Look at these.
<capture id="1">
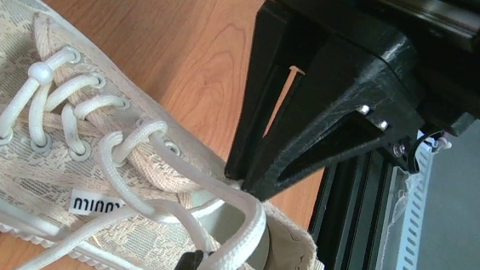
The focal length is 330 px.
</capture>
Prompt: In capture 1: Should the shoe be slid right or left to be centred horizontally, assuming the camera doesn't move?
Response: Right

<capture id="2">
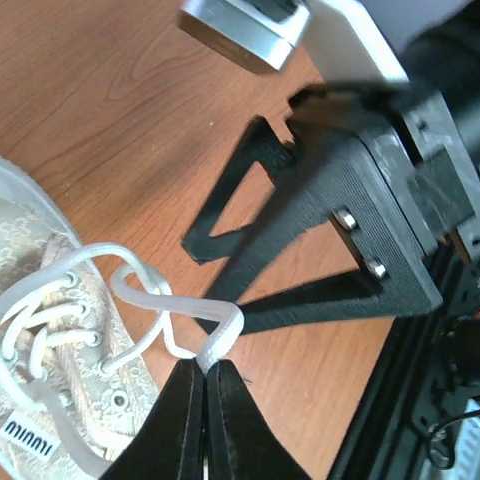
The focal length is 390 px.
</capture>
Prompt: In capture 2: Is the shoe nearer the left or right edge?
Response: Left

